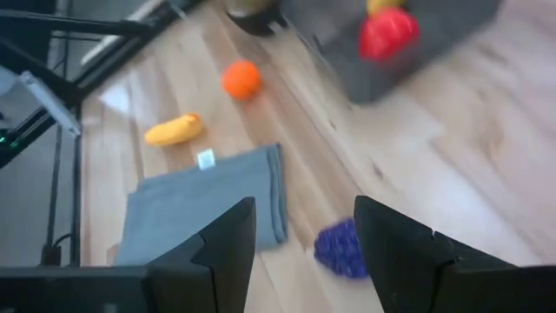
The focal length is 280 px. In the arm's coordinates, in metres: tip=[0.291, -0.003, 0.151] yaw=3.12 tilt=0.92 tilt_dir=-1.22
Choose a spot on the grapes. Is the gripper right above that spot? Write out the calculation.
Grapes: at (343, 248)
Spot straight below the gripper: (374, 260)
Offset right in the picture ≈ -0.016 m
Offset up in the picture ≈ 0.005 m
Picture right, in the arm's axes = (cos(yaw), sin(yaw)) = (cos(3.12), sin(3.12)) = (-1.000, 0.022)
Picture up, in the arm's axes = (-sin(yaw), cos(yaw)) = (-0.022, -1.000)
Move = offset right × picture right + offset up × picture up = -0.016 × (-1.000, 0.022) + 0.005 × (-0.022, -1.000) = (0.016, -0.005) m
Goal = tip + move = (0.291, -0.003) + (0.016, -0.005) = (0.307, -0.008) m
Length of the move = √(0.016² + (-0.005)²) = 0.017 m
Lined up (within 0.02 m)? 0.017 < 0.02, so yes
